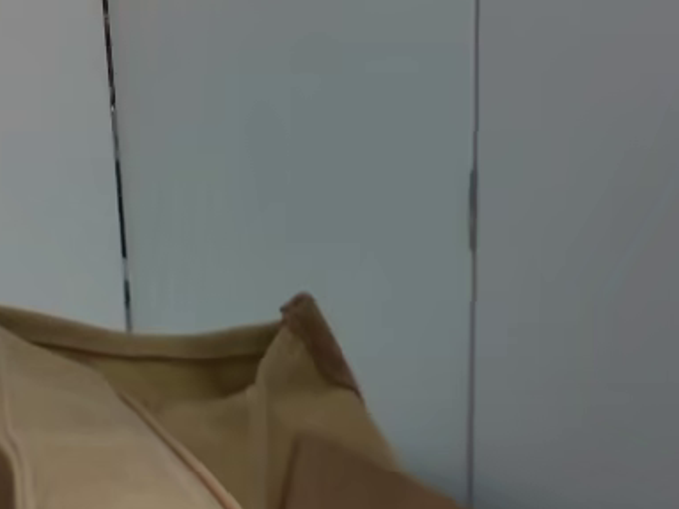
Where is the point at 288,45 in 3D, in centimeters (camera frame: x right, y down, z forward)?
(-3.5, -14.1, 72.9)

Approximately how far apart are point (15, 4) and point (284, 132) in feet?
0.828

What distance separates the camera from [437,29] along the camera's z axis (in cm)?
63.0

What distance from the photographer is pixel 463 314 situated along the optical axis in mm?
648

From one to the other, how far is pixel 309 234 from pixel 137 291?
0.773 feet

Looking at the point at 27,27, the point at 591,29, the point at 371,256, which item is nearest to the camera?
the point at 591,29

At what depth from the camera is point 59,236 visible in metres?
0.888

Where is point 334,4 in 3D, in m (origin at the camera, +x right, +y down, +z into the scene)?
(-0.003, -0.160, 0.690)

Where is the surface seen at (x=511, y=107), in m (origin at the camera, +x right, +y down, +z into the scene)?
(0.096, -0.082, 0.599)

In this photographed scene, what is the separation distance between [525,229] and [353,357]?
0.583 feet

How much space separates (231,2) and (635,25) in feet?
1.074

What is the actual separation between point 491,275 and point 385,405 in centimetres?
13.4

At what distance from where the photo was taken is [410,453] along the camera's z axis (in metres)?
0.700

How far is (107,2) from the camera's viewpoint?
2.878ft

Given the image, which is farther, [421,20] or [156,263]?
[156,263]

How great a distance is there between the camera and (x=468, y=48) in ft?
2.018

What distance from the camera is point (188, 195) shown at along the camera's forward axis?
840 millimetres

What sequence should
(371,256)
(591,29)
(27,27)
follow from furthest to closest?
(27,27)
(371,256)
(591,29)

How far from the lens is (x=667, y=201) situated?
0.533m

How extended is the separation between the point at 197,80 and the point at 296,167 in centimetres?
12.4

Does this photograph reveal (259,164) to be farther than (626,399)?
Yes

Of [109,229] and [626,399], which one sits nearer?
[626,399]

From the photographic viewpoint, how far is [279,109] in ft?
2.446
